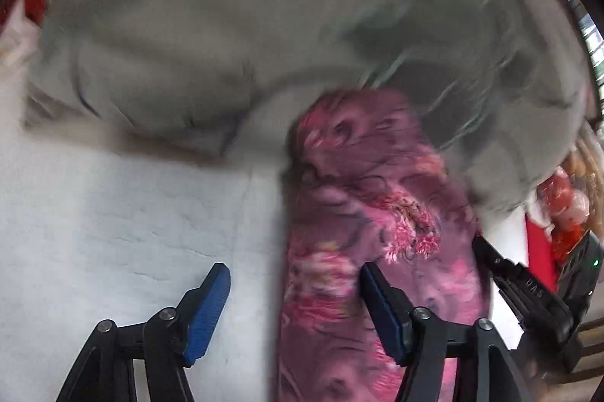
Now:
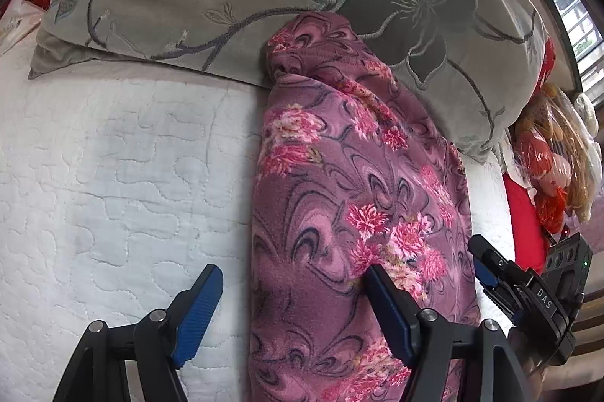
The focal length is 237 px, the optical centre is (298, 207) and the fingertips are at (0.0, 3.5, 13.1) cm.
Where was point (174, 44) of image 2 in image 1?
[182, 118]
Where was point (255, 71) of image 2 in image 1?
[283, 157]
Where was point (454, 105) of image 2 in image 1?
[496, 176]
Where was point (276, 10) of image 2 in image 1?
[311, 78]
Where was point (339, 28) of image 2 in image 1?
[388, 113]
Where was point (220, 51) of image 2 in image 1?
[240, 132]
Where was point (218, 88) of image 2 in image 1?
[240, 176]
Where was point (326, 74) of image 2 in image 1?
[368, 185]
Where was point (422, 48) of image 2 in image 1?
[477, 122]
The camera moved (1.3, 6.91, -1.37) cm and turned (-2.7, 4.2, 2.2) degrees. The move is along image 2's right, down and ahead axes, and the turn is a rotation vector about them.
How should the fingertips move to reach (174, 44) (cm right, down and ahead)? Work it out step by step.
In image 1: (182, 118)
Lens distortion: too large to triangulate
Depth: about 13.1 cm
Right of the camera: about -9.5 cm
Down from the camera: about -12.6 cm
From the fingertips = (right, down, depth) - fingertips = (-9.5, -12.6, 13.1) - (0.0, 3.5, 13.1) = (-9.5, -16.1, 0.0) cm
Is that point where the fingertips would close? no
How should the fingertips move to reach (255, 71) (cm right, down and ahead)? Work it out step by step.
In image 1: (283, 157)
Lens distortion: too large to triangulate
Depth: about 16.7 cm
Right of the camera: about -3.5 cm
Down from the camera: about -11.0 cm
From the fingertips = (right, down, depth) - fingertips = (-3.5, -11.0, 16.7) - (0.0, 3.5, 13.1) = (-3.5, -14.5, 3.6) cm
Is that point where the fingertips would close? no
